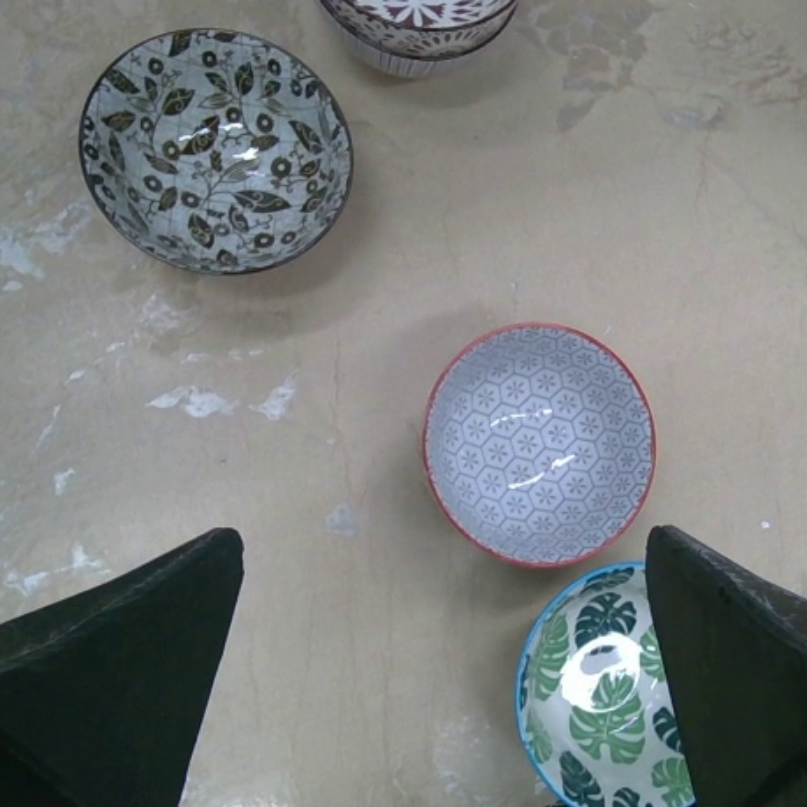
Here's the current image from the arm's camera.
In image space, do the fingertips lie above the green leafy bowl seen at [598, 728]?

Yes.

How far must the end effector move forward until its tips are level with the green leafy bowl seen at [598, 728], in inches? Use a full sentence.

Projected onto the approach axis, the distance from the fingertips to the green leafy bowl seen at [598, 728] comes to 1.7 inches.

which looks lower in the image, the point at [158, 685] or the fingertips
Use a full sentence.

In the image, the point at [158, 685] appears lower than the fingertips.

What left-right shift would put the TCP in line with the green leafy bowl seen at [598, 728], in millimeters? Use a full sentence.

Centering the tool tip on the green leafy bowl seen at [598, 728] calls for a sideways translation of 71 millimeters right.

